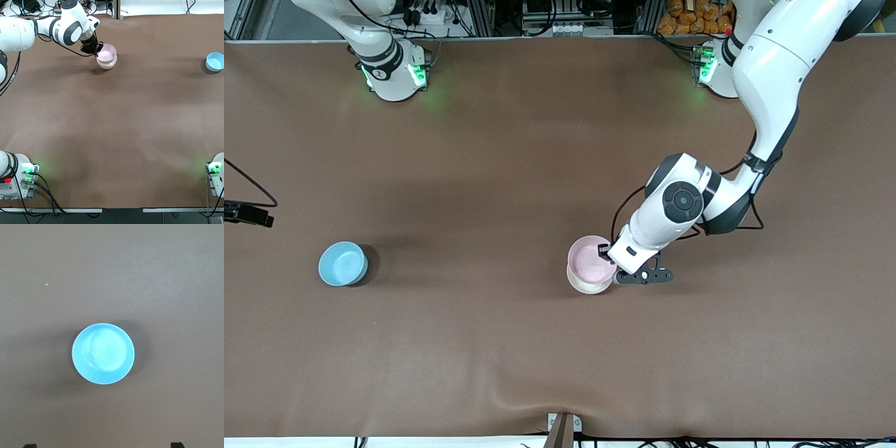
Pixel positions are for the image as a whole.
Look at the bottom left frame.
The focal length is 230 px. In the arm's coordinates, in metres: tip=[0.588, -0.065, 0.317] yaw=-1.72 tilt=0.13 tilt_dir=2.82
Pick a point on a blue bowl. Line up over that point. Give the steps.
Blue bowl: pixel (102, 353)
Spot straight below the gripper: (115, 355)
Gap right in the picture ≈ -0.027 m
Gap up in the picture ≈ 0.005 m
Picture right, in the arm's axes = (cos(yaw), sin(yaw)) = (cos(-1.72), sin(-1.72)) = (-0.149, -0.989)
Picture up, in the arm's axes = (-sin(yaw), cos(yaw)) = (0.989, -0.149)
Move = gap right × picture right + gap up × picture up = -0.027 × (-0.149, -0.989) + 0.005 × (0.989, -0.149) = (0.009, 0.026) m
Target = tip + move = (0.588, -0.065) + (0.009, 0.026) = (0.597, -0.039) m
Length of the move = √(0.009² + 0.026²) = 0.028 m
Lined up before the move (within 0.02 m)? 0.028 ≥ 0.02, so no
